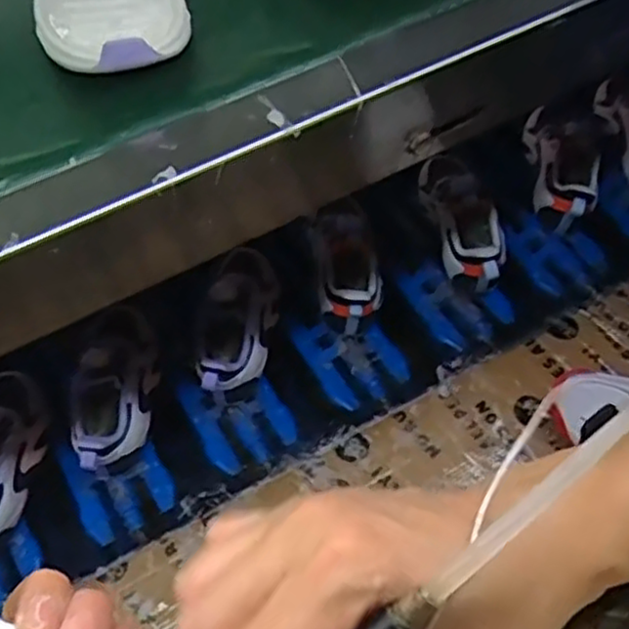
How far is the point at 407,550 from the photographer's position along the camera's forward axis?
20.6cm

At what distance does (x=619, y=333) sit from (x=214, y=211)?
42.2 cm

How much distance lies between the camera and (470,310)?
77.9 centimetres

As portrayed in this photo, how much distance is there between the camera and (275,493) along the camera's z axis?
0.652m

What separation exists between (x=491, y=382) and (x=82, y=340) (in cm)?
41.4

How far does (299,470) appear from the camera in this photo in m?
0.660

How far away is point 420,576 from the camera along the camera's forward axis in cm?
20.0

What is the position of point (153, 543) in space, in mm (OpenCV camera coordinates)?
(-142, 202, 621)

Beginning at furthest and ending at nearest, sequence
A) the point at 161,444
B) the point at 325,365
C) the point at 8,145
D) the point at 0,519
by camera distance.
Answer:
1. the point at 161,444
2. the point at 325,365
3. the point at 0,519
4. the point at 8,145

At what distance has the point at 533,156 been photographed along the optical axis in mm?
842

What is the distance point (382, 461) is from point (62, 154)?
1.380 ft

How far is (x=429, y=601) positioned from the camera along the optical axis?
192 millimetres

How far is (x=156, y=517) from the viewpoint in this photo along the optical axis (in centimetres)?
67.5

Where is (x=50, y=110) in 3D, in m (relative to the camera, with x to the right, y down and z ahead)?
(-0.141, -0.108, 0.379)

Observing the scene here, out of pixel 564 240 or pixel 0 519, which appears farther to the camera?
pixel 564 240

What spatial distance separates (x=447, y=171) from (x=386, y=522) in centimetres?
65.6

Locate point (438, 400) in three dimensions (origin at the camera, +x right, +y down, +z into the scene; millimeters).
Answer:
(118, 84, 701)

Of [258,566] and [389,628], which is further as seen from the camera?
[258,566]

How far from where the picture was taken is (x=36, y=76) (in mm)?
390

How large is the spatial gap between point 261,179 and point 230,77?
36.4 centimetres

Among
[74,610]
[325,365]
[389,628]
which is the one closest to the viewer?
[389,628]

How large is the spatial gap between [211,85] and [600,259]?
1.856 ft

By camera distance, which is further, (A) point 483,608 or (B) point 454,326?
(B) point 454,326
